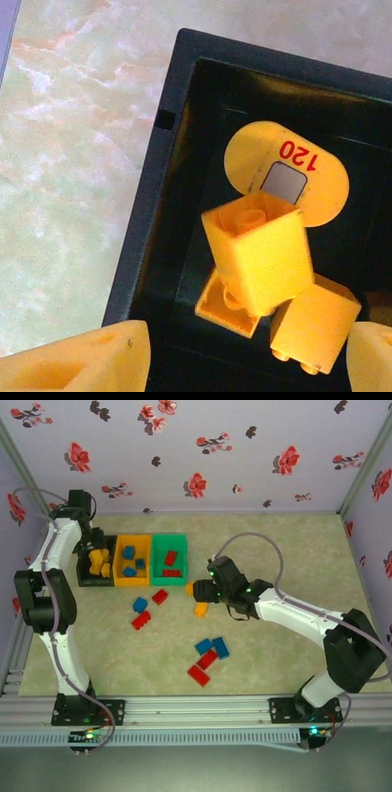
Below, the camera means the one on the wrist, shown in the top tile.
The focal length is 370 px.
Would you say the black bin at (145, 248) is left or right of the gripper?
Left
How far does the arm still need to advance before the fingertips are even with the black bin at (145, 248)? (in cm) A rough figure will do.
4 cm
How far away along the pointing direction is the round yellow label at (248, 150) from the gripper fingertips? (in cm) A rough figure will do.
10 cm
